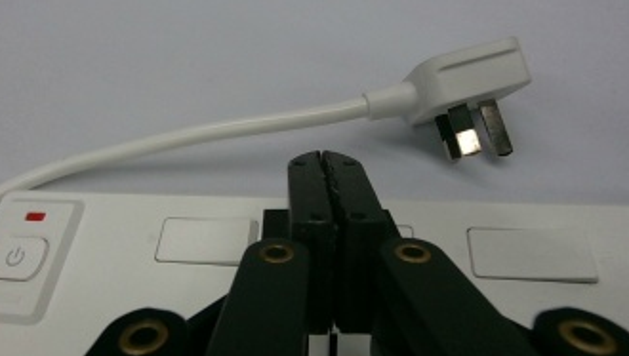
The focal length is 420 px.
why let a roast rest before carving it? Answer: Resting lets the juices settle back into the meat, so less runs out when it's cut.
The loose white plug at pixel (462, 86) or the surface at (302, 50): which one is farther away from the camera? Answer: the surface at (302, 50)
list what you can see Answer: plug with its cord, power strip, black gripper
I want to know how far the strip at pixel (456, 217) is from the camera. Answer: 11.9 cm
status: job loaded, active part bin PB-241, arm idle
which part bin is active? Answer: PB-241
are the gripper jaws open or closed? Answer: The gripper jaws are closed, or very nearly so.
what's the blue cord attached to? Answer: the cord is white, and it's attached to a plug
